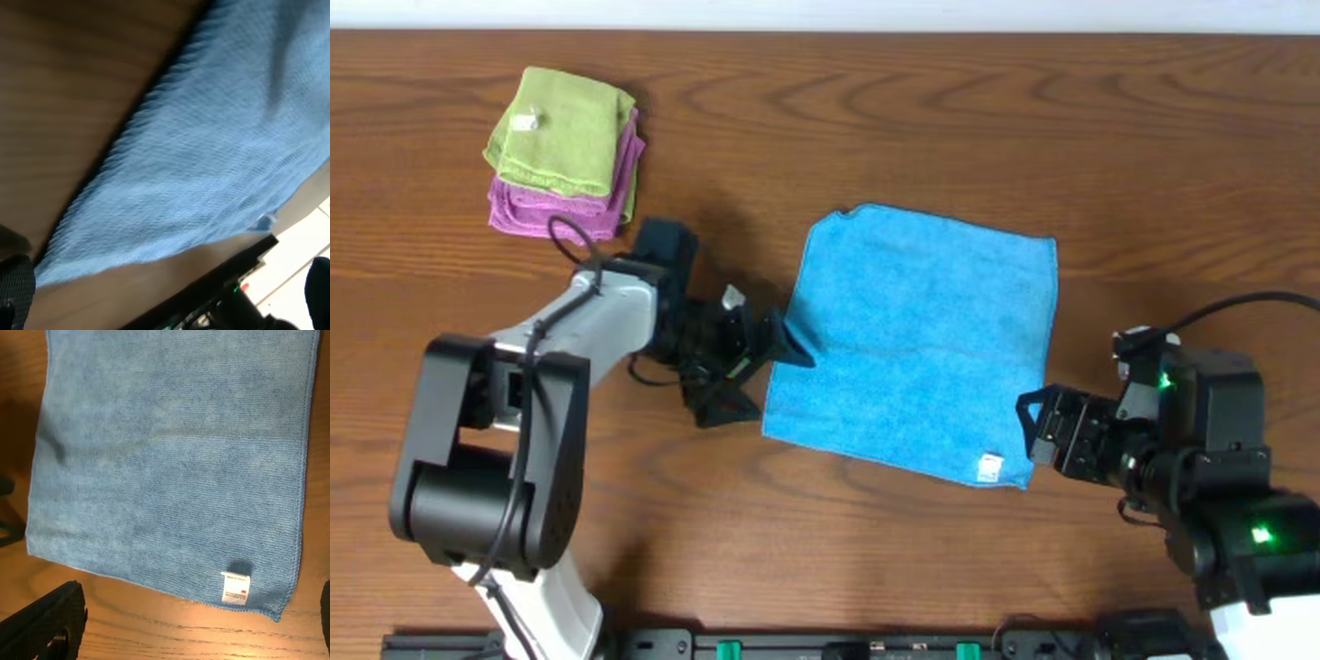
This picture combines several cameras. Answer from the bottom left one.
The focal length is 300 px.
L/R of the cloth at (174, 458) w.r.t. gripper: left
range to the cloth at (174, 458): 27 cm
